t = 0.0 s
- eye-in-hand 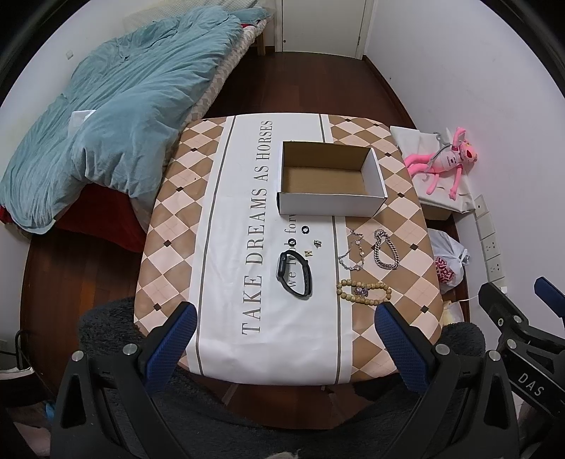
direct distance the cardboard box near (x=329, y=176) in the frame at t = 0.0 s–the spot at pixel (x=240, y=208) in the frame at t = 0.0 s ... 19 centimetres
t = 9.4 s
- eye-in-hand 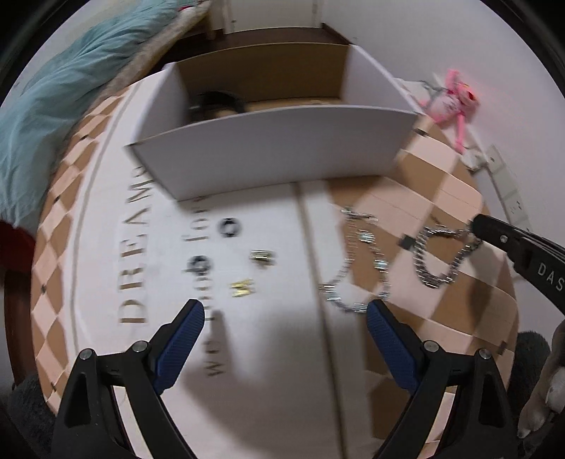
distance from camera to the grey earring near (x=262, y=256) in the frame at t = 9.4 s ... 14 centimetres
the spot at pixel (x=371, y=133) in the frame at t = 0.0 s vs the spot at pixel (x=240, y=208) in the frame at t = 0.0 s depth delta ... 9 centimetres
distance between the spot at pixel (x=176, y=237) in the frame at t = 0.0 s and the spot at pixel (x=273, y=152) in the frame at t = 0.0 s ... 27 centimetres
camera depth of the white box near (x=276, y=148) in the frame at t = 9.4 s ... 12 centimetres
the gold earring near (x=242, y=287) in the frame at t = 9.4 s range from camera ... 13 centimetres
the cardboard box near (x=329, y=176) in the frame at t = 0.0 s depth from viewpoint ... 42 centimetres
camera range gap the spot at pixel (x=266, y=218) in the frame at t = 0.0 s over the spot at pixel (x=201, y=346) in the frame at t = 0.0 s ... 9 centimetres
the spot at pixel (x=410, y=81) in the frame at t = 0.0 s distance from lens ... 96 centimetres
